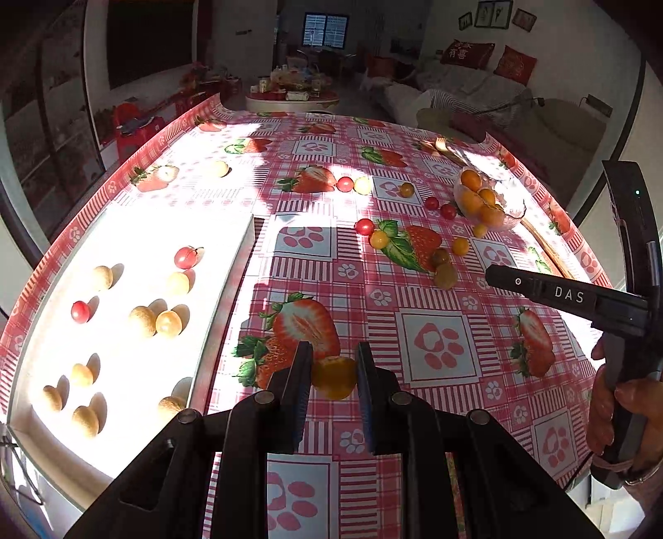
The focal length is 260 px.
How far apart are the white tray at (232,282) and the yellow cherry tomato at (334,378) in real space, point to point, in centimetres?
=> 12.5
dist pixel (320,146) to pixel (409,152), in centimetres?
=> 18.7
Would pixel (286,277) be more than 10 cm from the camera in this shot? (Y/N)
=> Y
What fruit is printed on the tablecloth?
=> Strawberries
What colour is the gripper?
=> The gripper is black.
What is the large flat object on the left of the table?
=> A white tray
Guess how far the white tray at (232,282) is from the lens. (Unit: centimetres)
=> 19.2
